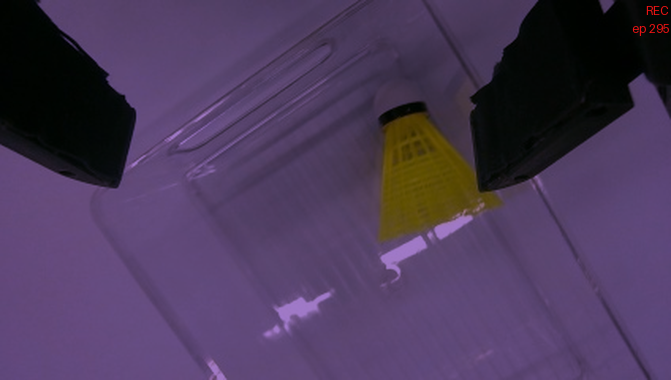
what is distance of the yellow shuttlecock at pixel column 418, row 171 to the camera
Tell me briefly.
Depth: 18.5 centimeters.
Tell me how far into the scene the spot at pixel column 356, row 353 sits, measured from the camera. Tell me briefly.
About 22.3 centimeters from the camera.
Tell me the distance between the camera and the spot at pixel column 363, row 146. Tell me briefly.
Roughly 20.6 centimeters from the viewpoint.
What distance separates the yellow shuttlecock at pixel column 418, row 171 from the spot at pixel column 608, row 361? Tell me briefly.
I get 17.9 centimeters.
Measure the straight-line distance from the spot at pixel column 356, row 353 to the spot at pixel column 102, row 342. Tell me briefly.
About 17.3 centimeters.
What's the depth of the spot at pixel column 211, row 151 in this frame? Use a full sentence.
The camera is 21.0 centimeters from the spot at pixel column 211, row 151.
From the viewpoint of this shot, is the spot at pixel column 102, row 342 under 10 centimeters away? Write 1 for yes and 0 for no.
0
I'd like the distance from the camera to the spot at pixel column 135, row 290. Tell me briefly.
It's about 22.6 centimeters away.
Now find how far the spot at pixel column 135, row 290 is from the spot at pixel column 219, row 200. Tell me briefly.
The distance is about 8.6 centimeters.
